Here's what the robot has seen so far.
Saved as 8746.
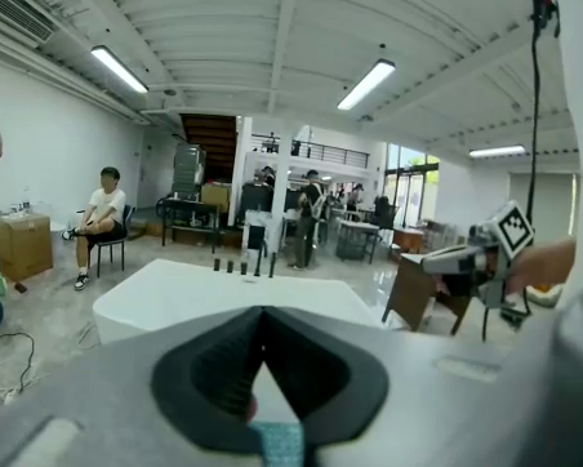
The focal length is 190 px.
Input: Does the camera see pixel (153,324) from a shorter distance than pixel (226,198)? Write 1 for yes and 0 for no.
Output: 1
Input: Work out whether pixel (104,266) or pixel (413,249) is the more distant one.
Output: pixel (413,249)
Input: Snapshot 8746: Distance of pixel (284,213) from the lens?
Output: 3.74 m
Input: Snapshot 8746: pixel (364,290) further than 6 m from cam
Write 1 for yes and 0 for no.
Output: 0
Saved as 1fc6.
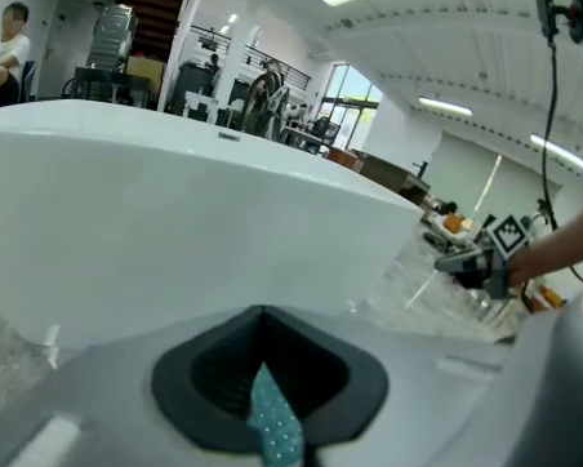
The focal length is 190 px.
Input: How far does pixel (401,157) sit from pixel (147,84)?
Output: 6.41 m
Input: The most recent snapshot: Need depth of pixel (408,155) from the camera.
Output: 5.24 m
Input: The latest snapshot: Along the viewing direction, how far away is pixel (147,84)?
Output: 1.55 m
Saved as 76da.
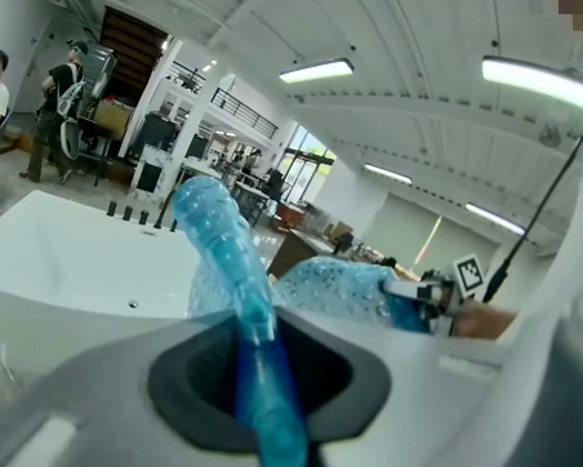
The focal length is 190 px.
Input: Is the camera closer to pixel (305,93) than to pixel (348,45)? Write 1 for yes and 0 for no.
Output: 0
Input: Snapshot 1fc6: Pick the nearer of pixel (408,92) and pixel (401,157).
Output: pixel (408,92)
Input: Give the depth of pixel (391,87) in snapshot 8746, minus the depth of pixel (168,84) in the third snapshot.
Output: -0.95 m
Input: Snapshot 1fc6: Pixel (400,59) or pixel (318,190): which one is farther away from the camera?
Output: pixel (400,59)
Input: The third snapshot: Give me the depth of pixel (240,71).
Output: 2.68 m
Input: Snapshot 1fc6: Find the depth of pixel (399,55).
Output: 2.59 m
